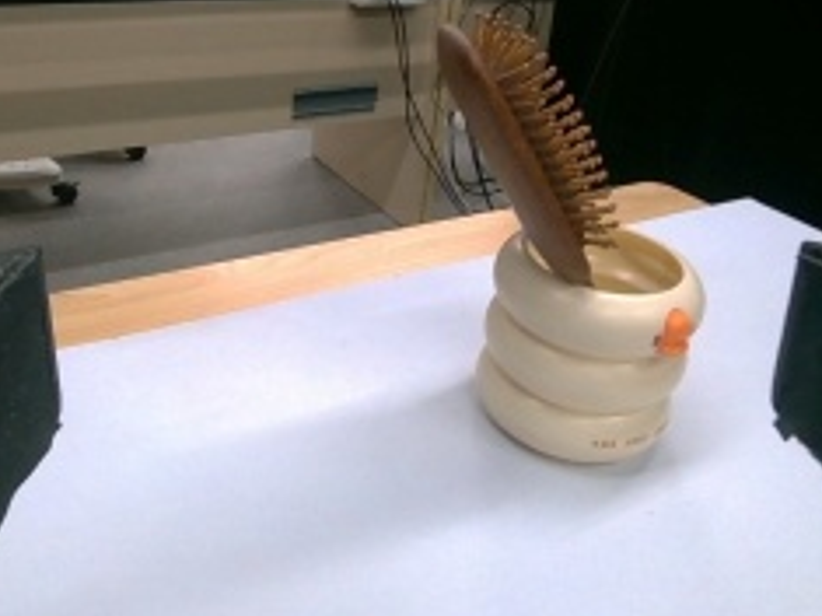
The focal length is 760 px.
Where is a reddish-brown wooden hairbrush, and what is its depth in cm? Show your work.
Pixel: (526, 120)
Edge pixels: (477, 29), (590, 242)
Size in pixels = sqrt((590 - 477)**2 + (242 - 29)**2) = 241 px
Physical size ~ 10.7 cm
Distance = focal length * physical size / size in pixels = 760 * 10.7 / 241 = 33.7 cm
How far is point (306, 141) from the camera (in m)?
2.463
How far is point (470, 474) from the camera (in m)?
0.378
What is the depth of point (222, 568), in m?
0.320
